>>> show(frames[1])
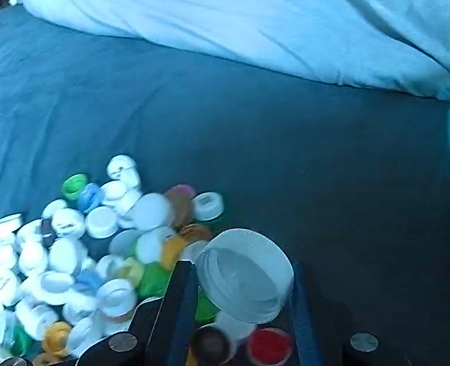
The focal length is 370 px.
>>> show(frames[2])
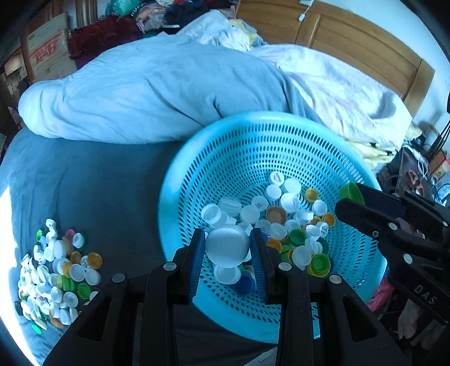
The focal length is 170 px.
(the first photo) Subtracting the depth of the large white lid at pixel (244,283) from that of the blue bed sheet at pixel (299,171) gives 28.1cm.
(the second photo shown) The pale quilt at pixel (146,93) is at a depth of 41.2cm.
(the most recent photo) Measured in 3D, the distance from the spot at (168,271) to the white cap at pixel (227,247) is 5.2cm.
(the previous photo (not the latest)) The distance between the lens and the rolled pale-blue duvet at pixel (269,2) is 58.4cm.
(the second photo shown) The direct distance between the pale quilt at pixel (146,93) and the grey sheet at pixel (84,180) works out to 29.9cm.
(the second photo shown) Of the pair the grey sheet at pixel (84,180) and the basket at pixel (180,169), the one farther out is the grey sheet.
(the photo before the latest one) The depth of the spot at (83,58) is 63.5cm.
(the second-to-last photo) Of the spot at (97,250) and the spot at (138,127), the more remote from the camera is the spot at (138,127).
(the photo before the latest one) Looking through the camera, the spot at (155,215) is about 32.9cm away.
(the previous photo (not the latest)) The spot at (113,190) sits 37.3cm from the camera.
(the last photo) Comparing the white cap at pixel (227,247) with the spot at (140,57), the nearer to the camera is the white cap at pixel (227,247).
